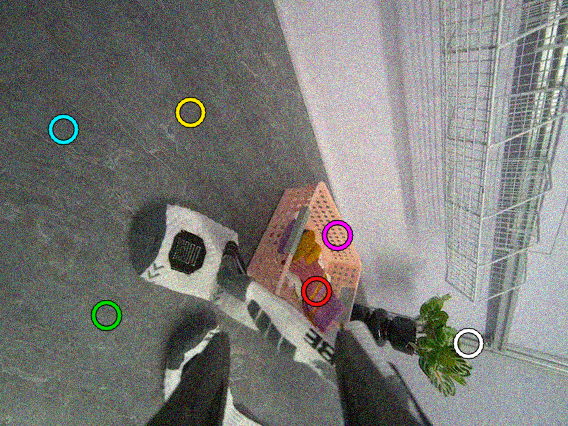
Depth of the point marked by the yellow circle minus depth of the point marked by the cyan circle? 9.9 centimeters
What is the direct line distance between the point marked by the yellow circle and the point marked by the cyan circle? 13.4 centimeters
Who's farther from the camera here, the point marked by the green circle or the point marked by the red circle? The point marked by the red circle
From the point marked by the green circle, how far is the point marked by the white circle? 102.4 centimeters
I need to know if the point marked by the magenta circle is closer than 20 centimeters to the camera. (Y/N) N
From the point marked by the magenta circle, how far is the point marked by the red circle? 12.3 centimeters
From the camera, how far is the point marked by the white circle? 81.3 centimeters
